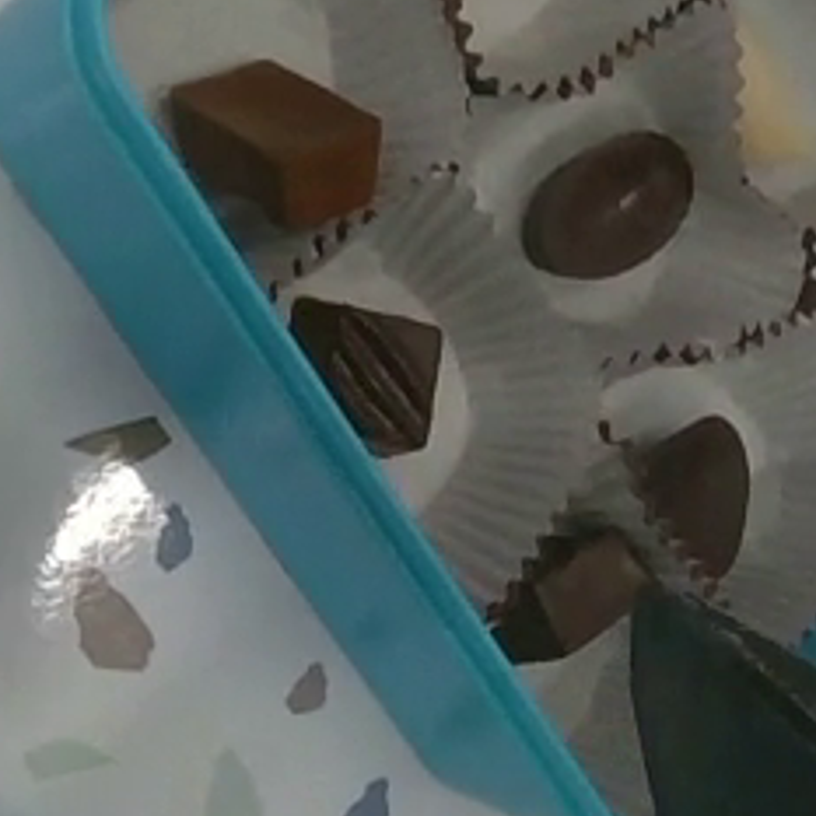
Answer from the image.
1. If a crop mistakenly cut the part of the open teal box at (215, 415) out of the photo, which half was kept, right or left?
Right.
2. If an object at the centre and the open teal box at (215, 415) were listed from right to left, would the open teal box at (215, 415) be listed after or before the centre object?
After.
